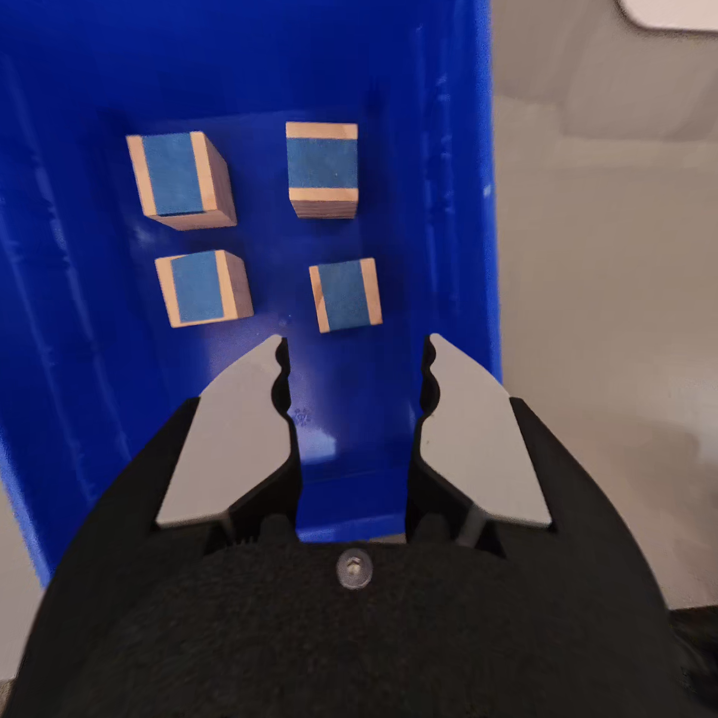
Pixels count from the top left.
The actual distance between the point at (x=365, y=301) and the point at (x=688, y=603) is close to 17.5 inches.
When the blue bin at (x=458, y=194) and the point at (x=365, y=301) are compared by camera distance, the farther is the point at (x=365, y=301).
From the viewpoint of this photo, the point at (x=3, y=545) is 9.2 inches away.
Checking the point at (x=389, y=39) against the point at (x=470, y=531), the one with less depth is the point at (x=470, y=531).
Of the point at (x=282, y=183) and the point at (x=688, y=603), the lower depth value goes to the point at (x=282, y=183).
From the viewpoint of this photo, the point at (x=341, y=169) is 6.6 inches away.
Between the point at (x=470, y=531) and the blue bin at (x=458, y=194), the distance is 5.2 inches.
